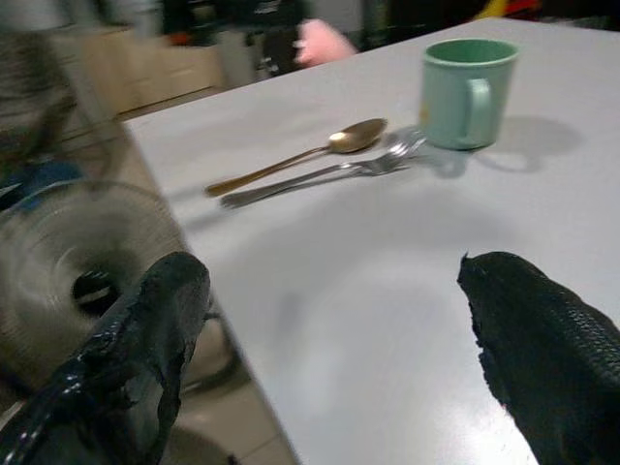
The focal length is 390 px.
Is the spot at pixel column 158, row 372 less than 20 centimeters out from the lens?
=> yes
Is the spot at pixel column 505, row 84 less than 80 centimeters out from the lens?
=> yes
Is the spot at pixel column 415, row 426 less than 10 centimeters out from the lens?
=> no
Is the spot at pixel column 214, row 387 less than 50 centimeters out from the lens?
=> no
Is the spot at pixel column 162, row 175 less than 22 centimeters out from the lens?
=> no
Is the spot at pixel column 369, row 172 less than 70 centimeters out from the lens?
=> yes
